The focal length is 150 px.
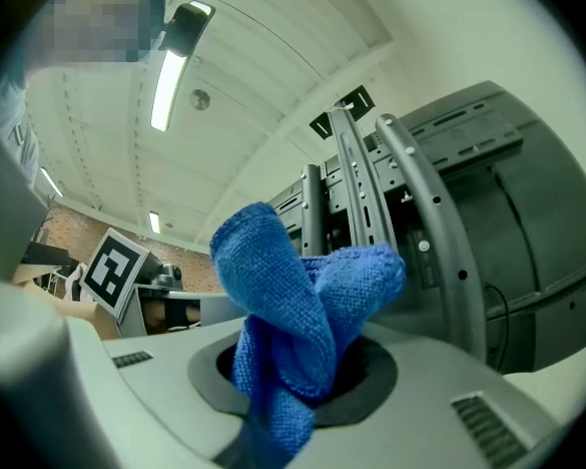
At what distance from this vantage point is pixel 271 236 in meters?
0.06

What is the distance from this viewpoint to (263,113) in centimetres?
128.5

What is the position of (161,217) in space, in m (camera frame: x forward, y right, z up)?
(2.493, -2.636, 0.333)

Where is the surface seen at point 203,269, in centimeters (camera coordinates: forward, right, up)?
(370.2, -240.5, -92.7)

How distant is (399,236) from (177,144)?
226.3 centimetres

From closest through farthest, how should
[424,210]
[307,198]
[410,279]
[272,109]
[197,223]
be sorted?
[424,210]
[410,279]
[307,198]
[272,109]
[197,223]

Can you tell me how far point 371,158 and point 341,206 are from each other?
0.13m

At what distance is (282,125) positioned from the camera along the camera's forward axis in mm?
1385

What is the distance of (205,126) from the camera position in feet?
4.32

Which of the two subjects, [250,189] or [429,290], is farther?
[250,189]

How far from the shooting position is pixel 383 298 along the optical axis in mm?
64

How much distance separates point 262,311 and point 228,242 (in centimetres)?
3.3

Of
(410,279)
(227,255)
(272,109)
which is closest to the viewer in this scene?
(227,255)

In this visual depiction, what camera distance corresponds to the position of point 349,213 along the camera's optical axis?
0.900 ft

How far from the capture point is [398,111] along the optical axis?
1.14m

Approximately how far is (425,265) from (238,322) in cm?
27.5

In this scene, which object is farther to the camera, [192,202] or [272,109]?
[192,202]

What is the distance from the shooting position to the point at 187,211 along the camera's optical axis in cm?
247.4

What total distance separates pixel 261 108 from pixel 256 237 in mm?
1741

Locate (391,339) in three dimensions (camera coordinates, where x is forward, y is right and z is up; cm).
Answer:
(5.9, 5.0, -5.4)

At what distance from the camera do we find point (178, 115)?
1.14 metres

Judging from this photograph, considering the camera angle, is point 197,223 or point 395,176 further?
point 197,223

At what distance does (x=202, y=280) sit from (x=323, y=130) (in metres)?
4.25
